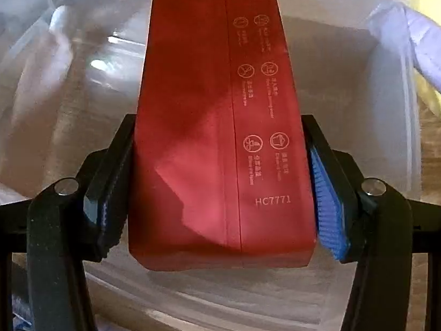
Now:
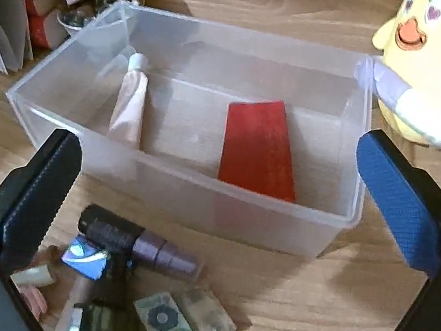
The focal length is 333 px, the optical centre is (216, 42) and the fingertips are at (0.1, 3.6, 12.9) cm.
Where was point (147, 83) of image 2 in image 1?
[71, 59]
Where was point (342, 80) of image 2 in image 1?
[352, 36]
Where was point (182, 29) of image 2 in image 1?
out of view
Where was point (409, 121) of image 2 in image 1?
out of view
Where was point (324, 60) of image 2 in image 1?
[323, 7]
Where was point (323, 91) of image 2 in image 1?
[325, 54]
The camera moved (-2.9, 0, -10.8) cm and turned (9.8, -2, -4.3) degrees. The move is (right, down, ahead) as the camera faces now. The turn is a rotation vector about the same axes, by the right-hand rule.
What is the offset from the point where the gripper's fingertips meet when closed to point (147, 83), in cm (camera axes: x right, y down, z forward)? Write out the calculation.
Match in image 1: (71, 59)
Lens distortion: too large to triangulate
Estimated depth ≈ 31.9 cm
Right of the camera = (x - centre x) * depth / focal length = (147 - 216) * 31.9 / 333 = -6.6 cm
Down from the camera = (y - centre y) * depth / focal length = (83 - 42) * 31.9 / 333 = 3.9 cm
Offset = (right, down, depth) - fingertips = (-6.6, 3.9, 31.9) - (0.1, 3.6, 12.9) = (-6.7, 0.3, 19.0) cm
Between the fingers? no
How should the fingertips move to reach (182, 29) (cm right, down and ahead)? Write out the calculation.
Match in image 1: out of view, so can't triangulate
Estimated depth ≈ 32.4 cm
Right of the camera = (x - centre x) * depth / focal length = (182 - 216) * 32.4 / 333 = -3.3 cm
Down from the camera = (y - centre y) * depth / focal length = (29 - 42) * 32.4 / 333 = -1.3 cm
Offset = (right, down, depth) - fingertips = (-3.3, -1.3, 32.4) - (0.1, 3.6, 12.9) = (-3.4, -4.9, 19.5) cm
Between the fingers? no
